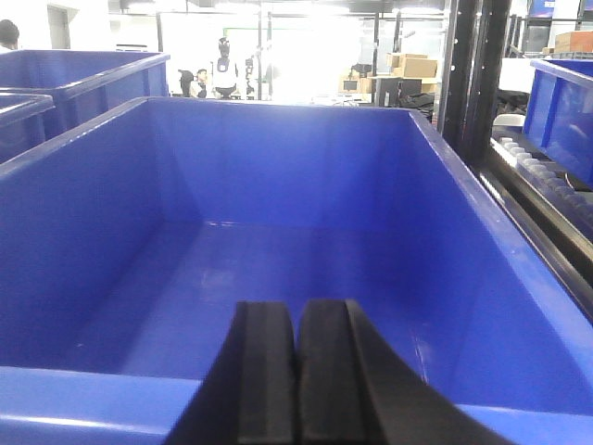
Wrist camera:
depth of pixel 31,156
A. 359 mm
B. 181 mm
A
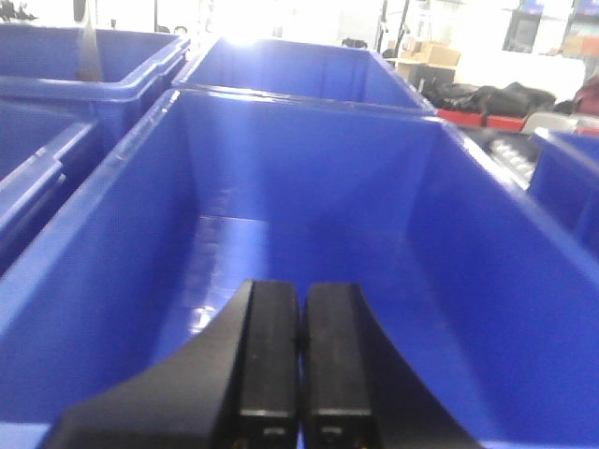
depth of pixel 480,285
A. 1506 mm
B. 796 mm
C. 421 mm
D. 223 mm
C
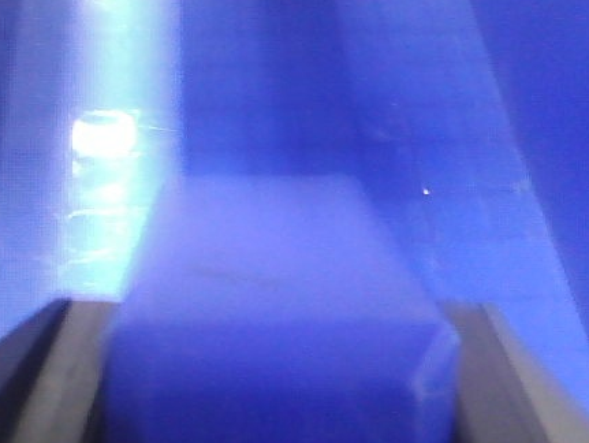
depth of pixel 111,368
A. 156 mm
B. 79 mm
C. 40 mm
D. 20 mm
B
